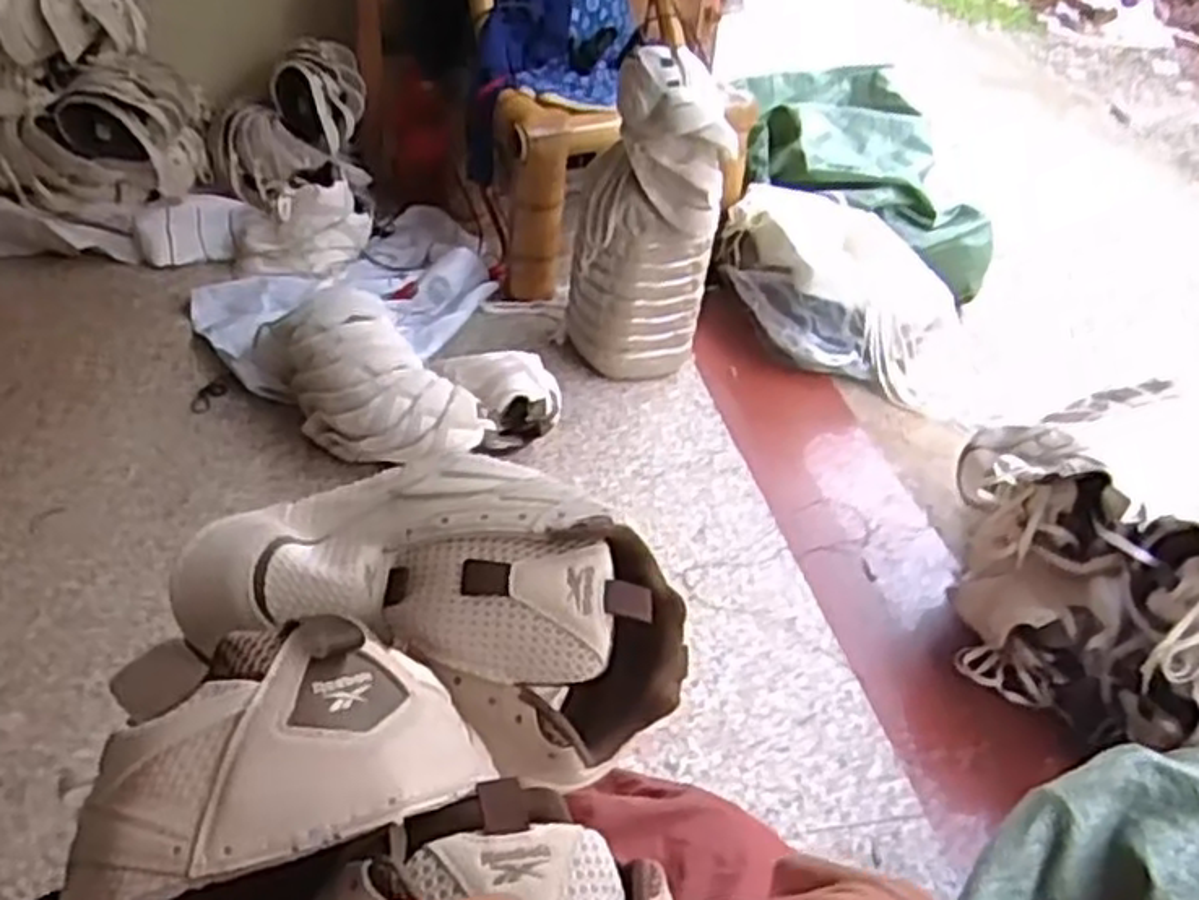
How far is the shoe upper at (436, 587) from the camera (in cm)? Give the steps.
Opposite edges: (209, 525), (678, 706)
Actual size ~ 22.0 cm
Size in the image = sqrt((678 - 209)**2 + (706 - 525)**2) = 503 px
Focal length ~ 1020 px
Depth = focal length * actual size / size in the image = 1020 * 22.0 / 503 = 44.6 cm
